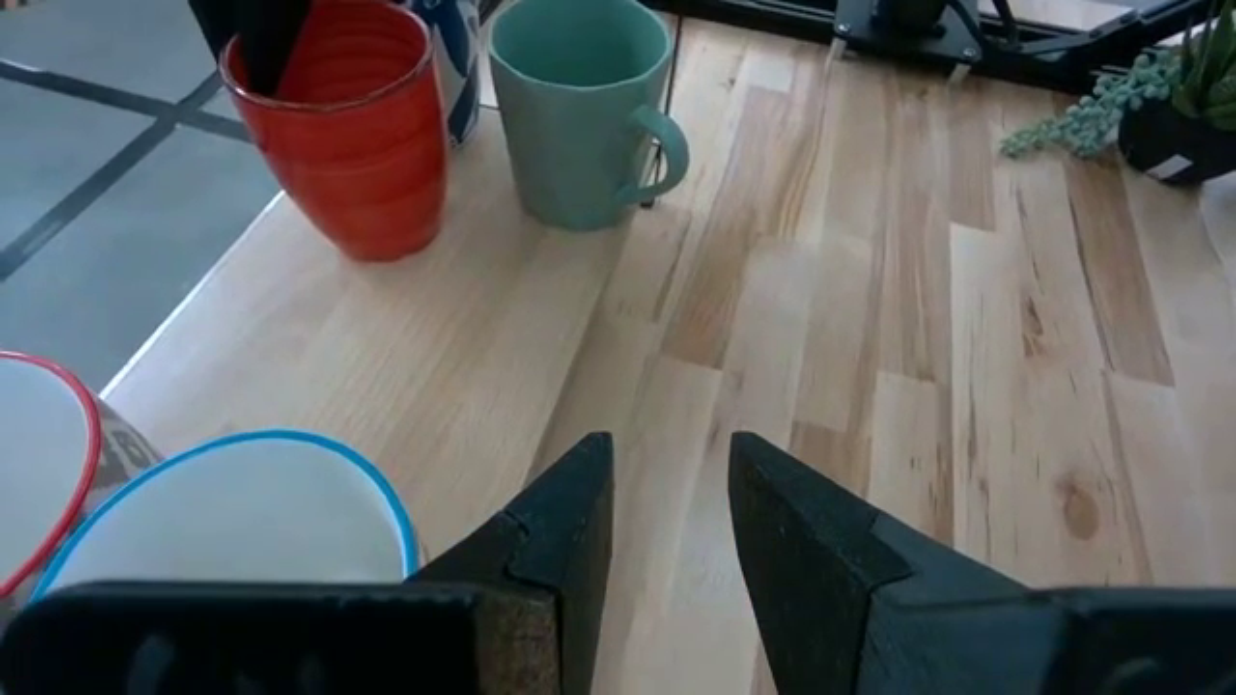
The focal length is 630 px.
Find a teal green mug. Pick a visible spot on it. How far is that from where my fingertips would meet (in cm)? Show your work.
Where the fingertips would meet: pixel (680, 462), depth: about 11.0 cm
Teal green mug: pixel (582, 51), depth: about 33.5 cm
Ahead = object depth - fingertip depth = 33.5 - 11.0 = 22.5 cm
Right of the fingertips: about -3.2 cm
Down from the fingertips: about -18.1 cm
Distance = sqrt(ahead^2 + right^2 + down^2) = sqrt(22.5^2 + (-3.2)^2 + (-18.1)^2) = 29.1 cm
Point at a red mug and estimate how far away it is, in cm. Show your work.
Position in the image: (350, 124)
Edge pixels: (272, 167), (436, 96)
Apparent span = sqrt((436 - 272)^2 + (167 - 96)^2) = 179 px
True span: about 7.8 cm
Depth = focal length * true span / apparent span = 630 * 7.8 / 179 = 27.5 cm
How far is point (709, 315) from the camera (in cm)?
38.5
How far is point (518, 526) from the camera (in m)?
0.071
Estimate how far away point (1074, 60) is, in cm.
52.0
